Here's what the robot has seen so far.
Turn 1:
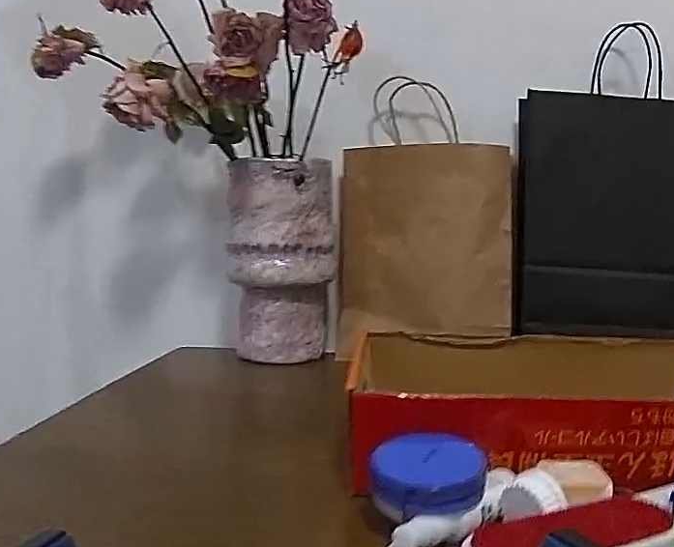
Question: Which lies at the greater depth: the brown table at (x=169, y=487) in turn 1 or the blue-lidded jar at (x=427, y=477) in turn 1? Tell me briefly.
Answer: I think the brown table.

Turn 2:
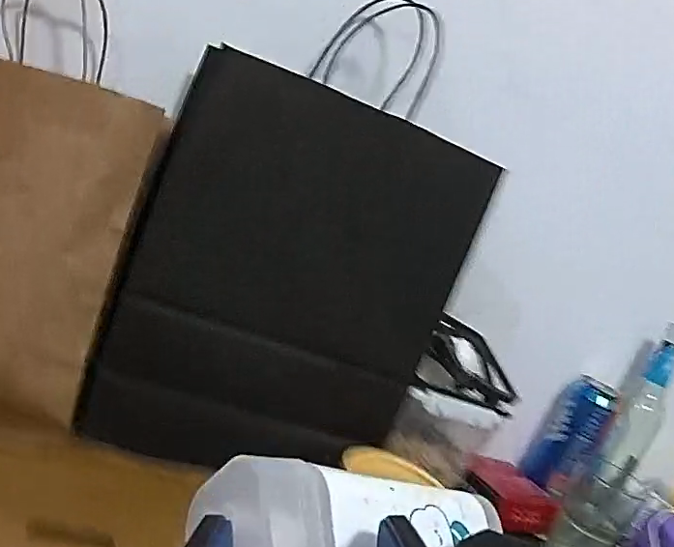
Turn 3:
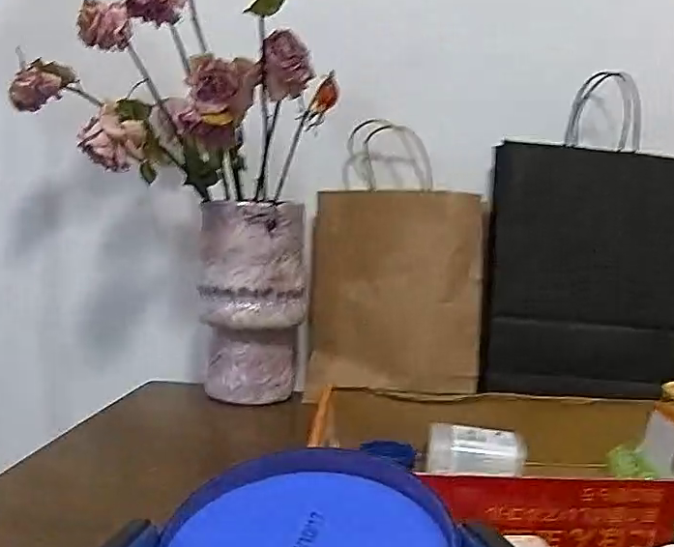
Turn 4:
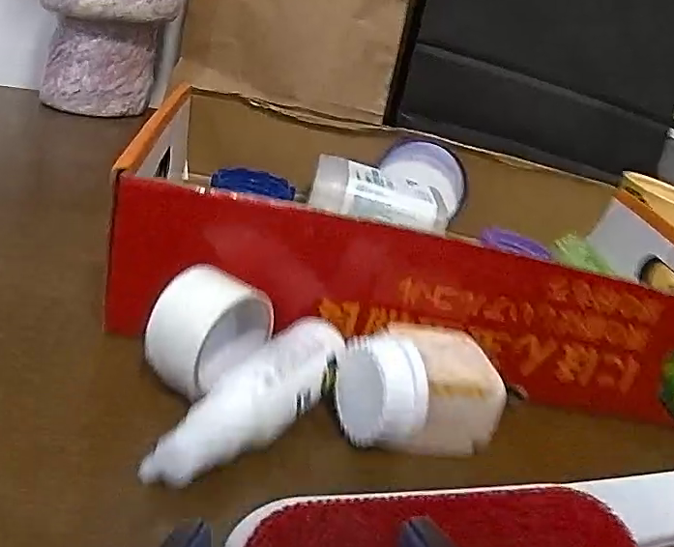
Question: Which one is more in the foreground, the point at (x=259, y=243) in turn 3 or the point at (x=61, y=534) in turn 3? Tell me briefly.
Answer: The point at (x=61, y=534) in turn 3.

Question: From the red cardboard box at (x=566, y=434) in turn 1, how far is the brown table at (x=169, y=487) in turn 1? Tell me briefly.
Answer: Looks like 260 millimetres.

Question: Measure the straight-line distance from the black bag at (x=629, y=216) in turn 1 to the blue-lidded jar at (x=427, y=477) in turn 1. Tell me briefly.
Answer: I'd say 506 millimetres.

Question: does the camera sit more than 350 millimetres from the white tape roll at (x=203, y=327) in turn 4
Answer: No

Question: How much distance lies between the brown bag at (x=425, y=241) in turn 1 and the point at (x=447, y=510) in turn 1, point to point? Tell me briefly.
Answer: Somewhere around 506 millimetres.

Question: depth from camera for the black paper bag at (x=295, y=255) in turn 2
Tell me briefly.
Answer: Maybe 552 millimetres.

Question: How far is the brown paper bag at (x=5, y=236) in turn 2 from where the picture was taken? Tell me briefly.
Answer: Roughly 525 millimetres.

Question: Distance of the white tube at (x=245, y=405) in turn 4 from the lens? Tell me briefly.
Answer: The white tube at (x=245, y=405) in turn 4 sits about 228 millimetres away.

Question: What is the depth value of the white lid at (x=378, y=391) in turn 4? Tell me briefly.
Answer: Close to 243 millimetres.

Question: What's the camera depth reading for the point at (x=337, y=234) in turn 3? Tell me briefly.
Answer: 882 millimetres, roughly.

